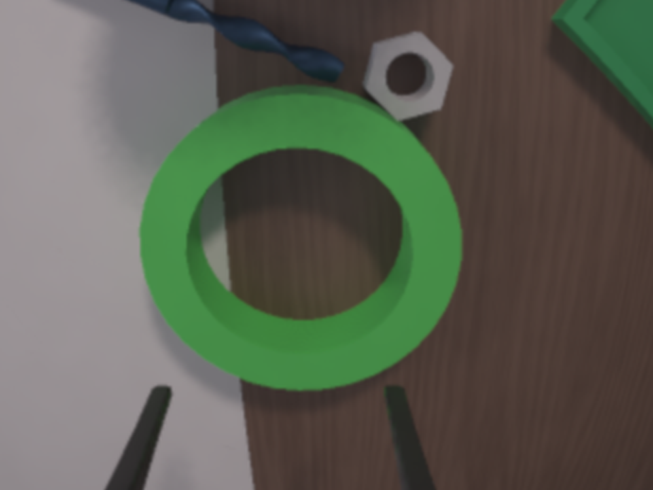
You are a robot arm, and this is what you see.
(1) the camera and the nut seen at (429, 88) less than 40 cm apart?
Solution: Yes.
(2) Camera distance of pixel (111, 423)?
Solution: Roughly 24.7 cm.
(3) What distance is pixel (414, 264) from the camera at?
Solution: Roughly 18.6 cm.
(4) Distance of pixel (346, 45) from the lens?
Solution: Roughly 18.0 cm.
(5) For this photo, is pixel (647, 471) or pixel (251, 58) closer to the camera?
Solution: Pixel (251, 58).
(6) Say how far pixel (111, 423) is from the nut seen at (429, 88).
Solution: Roughly 20.7 cm.
(7) Can you measure pixel (251, 58) to pixel (647, 471)?
Solution: Roughly 30.4 cm.
